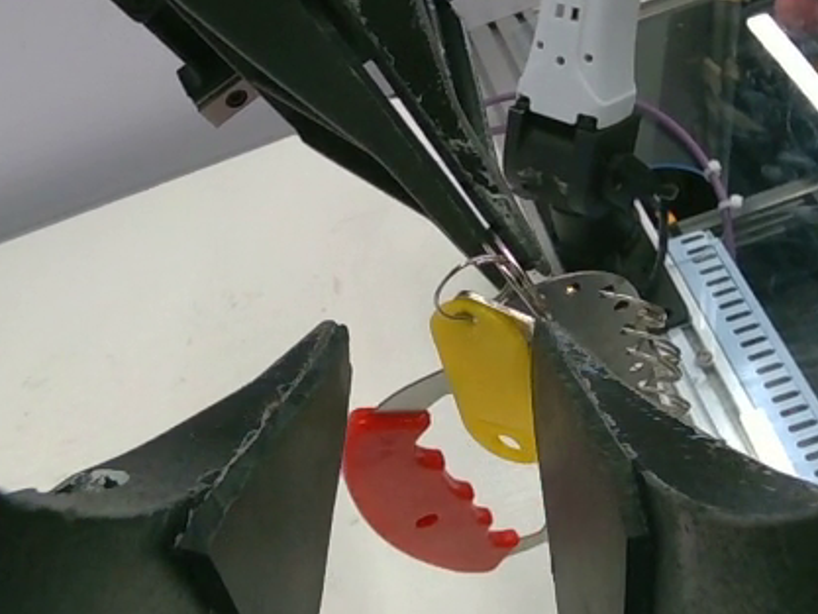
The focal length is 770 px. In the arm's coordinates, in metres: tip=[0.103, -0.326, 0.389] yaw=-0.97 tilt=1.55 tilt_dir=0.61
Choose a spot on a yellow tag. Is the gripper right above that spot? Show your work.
Yellow tag: pixel (483, 344)
Where the gripper would land: (480, 409)
Error right in the image ~ 0.005 m
Error up in the image ~ 0.006 m
Image right, in the arm's axes = (cos(yaw), sin(yaw)) = (cos(-0.97), sin(-0.97)) = (0.565, -0.825)
Image up, in the arm's axes = (-sin(yaw), cos(yaw)) = (0.825, 0.565)
Move = error right * image right + error up * image up = 0.005 * (0.565, -0.825) + 0.006 * (0.825, 0.565) = (0.008, -0.001) m
Goal = tip + move = (0.103, -0.326) + (0.008, -0.001) = (0.111, -0.327) m
Distance to move = sqrt(0.008**2 + (-0.001)**2) = 0.008 m
Lined up (within 0.02 m)? 0.008 < 0.02, so yes
